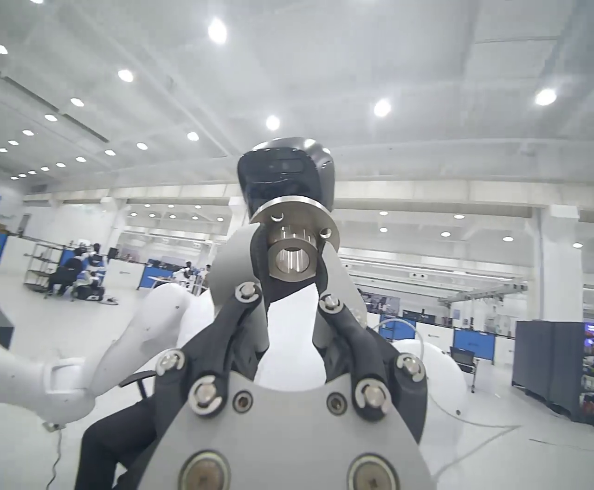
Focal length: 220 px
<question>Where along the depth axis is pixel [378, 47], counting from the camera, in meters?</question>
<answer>3.13</answer>
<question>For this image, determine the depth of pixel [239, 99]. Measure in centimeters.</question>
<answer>425</answer>
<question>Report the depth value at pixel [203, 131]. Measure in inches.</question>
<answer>201</answer>
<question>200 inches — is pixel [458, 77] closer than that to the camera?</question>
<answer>Yes</answer>
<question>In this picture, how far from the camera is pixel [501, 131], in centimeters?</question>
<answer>398</answer>
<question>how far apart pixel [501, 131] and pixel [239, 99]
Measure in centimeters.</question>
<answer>515</answer>
